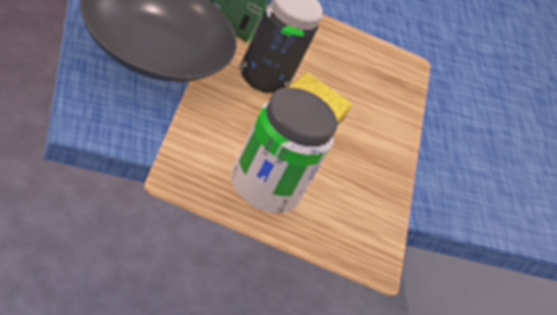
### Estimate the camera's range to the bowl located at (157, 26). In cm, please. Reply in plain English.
The camera is separated from the bowl located at (157, 26) by 134 centimeters.

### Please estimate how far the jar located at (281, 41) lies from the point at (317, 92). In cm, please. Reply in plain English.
distance from the jar located at (281, 41) to the point at (317, 92) is roughly 8 centimeters

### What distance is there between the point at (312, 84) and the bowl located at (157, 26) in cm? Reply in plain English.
Measured point to point, the point at (312, 84) and the bowl located at (157, 26) are 19 centimeters apart.

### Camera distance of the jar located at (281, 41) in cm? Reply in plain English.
The jar located at (281, 41) appears at a camera distance of 127 centimeters.

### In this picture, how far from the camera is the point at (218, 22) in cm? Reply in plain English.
Looking through the camera, the point at (218, 22) is about 134 centimeters away.

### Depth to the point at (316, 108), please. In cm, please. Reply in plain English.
The z-distance from the camera to the point at (316, 108) is 115 centimeters.

